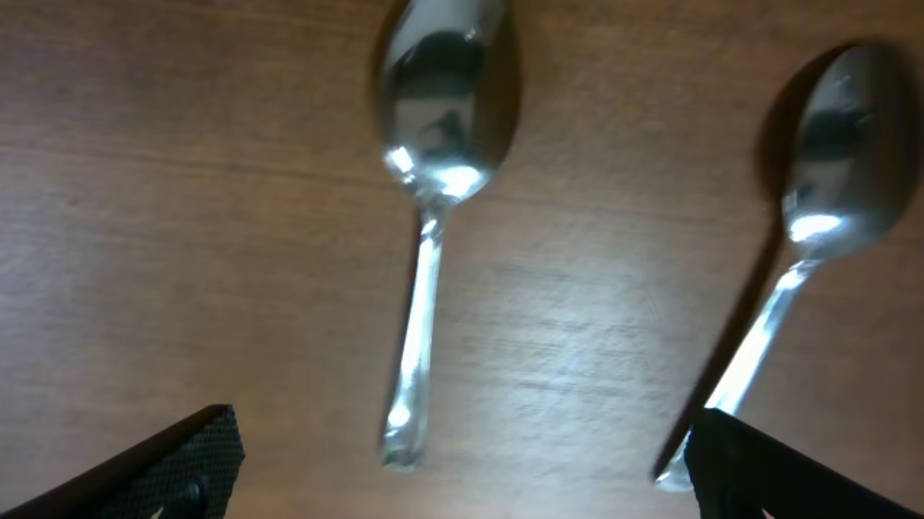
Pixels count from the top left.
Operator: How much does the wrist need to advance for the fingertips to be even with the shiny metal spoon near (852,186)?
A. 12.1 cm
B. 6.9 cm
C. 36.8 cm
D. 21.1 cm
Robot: B.
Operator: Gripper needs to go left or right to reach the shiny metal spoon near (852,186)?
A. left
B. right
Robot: B.
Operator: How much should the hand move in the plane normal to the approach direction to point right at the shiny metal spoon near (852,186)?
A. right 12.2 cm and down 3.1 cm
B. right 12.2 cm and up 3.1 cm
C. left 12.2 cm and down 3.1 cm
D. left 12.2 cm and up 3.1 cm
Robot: B.
